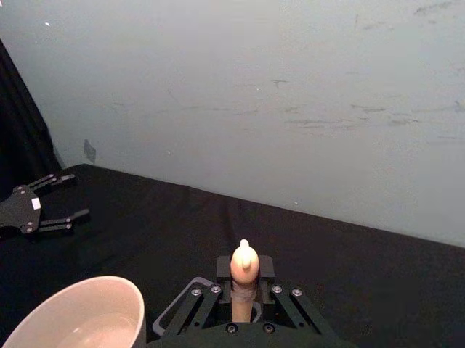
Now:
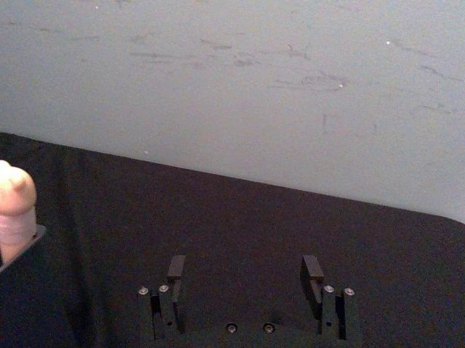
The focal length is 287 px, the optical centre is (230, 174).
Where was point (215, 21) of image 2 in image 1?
[367, 88]
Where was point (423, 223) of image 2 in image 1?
out of view
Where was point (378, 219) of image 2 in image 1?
out of view
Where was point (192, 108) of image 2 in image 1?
[342, 165]
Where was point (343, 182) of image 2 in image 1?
out of view
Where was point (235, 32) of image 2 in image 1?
[389, 95]
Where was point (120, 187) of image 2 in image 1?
[277, 238]
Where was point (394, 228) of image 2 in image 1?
out of view
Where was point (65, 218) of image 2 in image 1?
hidden
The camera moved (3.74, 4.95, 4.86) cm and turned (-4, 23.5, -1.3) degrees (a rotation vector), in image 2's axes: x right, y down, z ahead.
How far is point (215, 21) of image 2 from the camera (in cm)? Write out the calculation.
Same point in image 1: (367, 88)
Lens distortion: small
With the camera's turn undone = (367, 88) rotated by (4, -23.5, 1.3) degrees = (243, 77)
Disparity in y = 77 - 21 = 56 px
Pixels from centre = 77 - 174 = -97 px
Depth = (focal length × move down - pixels from centre × move ahead) / disparity = (287 × 4.95 - (-97) × 4.86) / 56 = (1420.65 - (-471.42)) / 56 = 1892.07 / 56 = 33.8 cm
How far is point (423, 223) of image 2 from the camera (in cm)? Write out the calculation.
Same point in image 1: out of view, so can't triangulate
Estimated depth ≈ 36.8 cm
